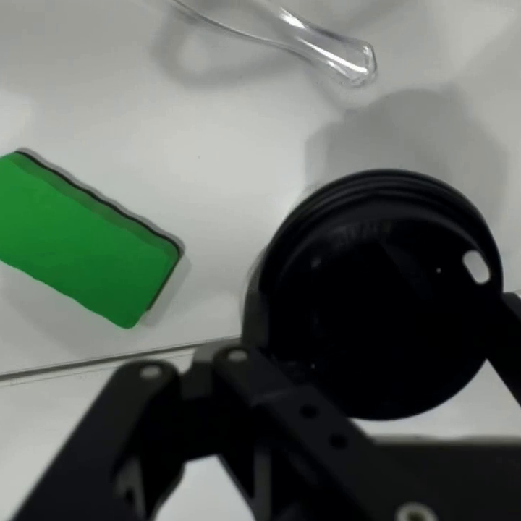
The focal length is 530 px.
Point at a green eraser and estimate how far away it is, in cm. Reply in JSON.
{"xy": [74, 238], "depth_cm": 28.4}
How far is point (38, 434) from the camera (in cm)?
36.4
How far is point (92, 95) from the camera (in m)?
0.27
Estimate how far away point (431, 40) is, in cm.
25.2
